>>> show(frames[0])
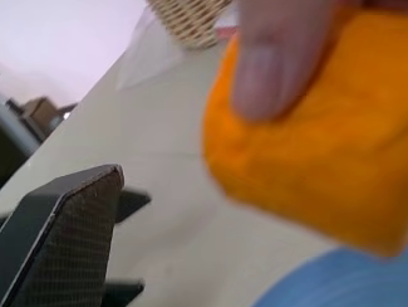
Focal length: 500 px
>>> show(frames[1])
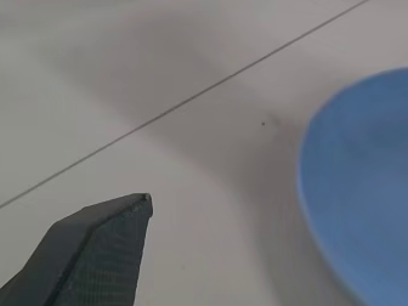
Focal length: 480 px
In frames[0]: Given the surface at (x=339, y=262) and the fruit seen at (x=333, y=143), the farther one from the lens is the surface at (x=339, y=262).
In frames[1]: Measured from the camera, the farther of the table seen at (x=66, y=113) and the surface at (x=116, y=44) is the surface at (x=116, y=44).
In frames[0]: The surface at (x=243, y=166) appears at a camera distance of 12.2 cm.
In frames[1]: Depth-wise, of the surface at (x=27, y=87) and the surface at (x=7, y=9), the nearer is the surface at (x=27, y=87).
